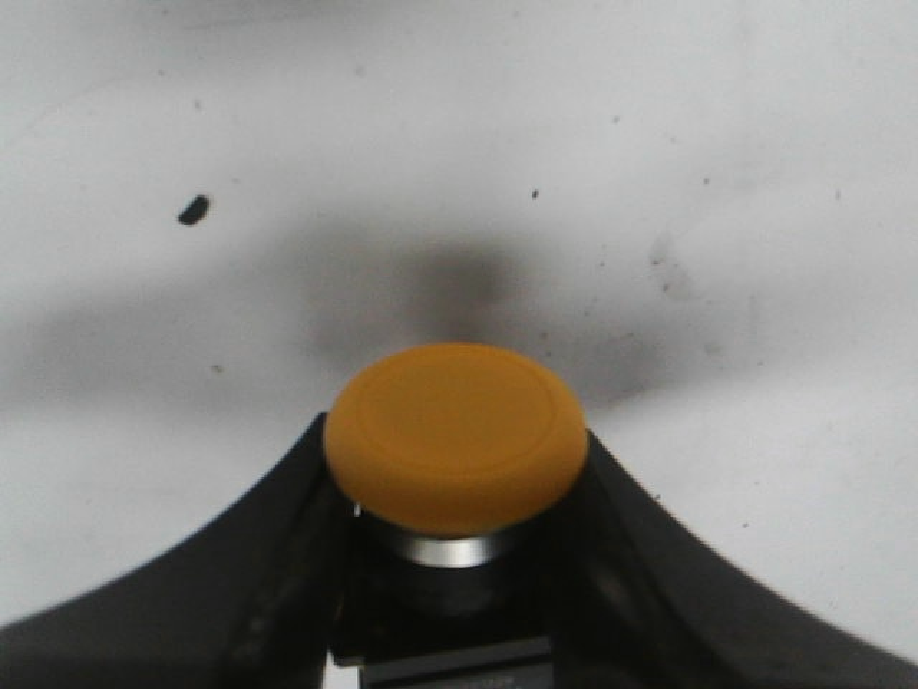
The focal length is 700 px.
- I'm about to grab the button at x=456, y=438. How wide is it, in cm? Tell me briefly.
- A grasp on the button at x=456, y=438 requires a jaw opening of about 3.8 centimetres.
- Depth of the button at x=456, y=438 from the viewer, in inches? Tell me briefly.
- The button at x=456, y=438 sits 3.9 inches from the camera.
